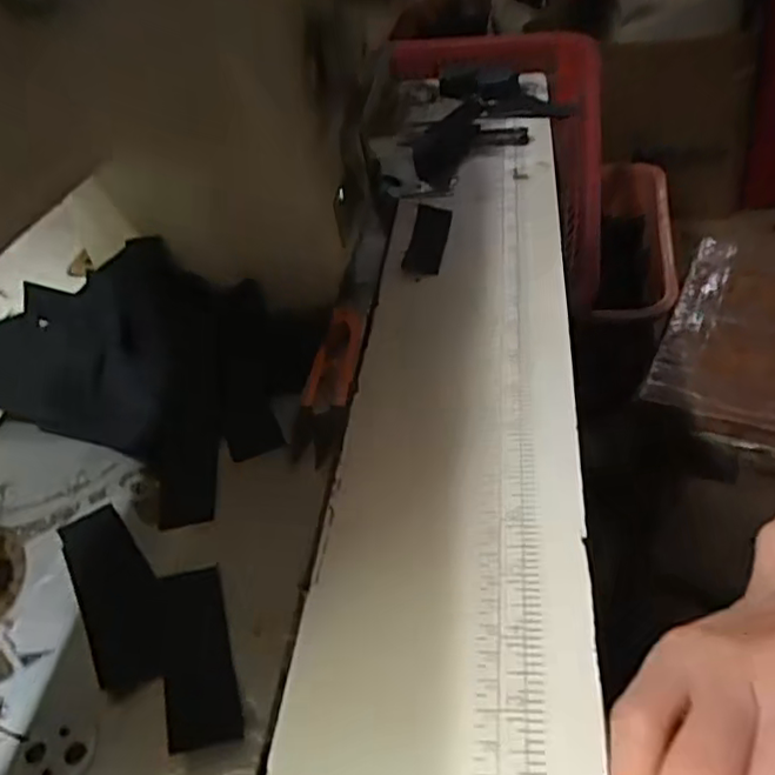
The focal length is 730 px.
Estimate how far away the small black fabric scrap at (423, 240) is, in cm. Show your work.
Edge pixels: (436, 207), (417, 277)
Physical span ≈ 4.7 cm
Span in pixels = sqrt((436 - 417)^2 + (277 - 207)^2) = 73 px
Depth = focal length * physical span / span in pixels = 730 * 4.7 / 73 = 47.0 cm
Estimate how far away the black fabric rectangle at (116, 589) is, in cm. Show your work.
Edge pixels: (95, 510), (143, 684)
Physical span ≈ 7.1 cm
Span in pixels = sqrt((143 - 95)^2 + (684 - 510)^2) = 180 px
Depth = focal length * physical span / span in pixels = 730 * 7.1 / 180 = 28.8 cm
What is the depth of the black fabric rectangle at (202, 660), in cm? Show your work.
Edge pixels: (193, 570), (207, 747)
Physical span ≈ 6.5 cm
Span in pixels = sqrt((207 - 193)^2 + (747 - 570)^2) = 178 px
Depth = focal length * physical span / span in pixels = 730 * 6.5 / 178 = 26.7 cm
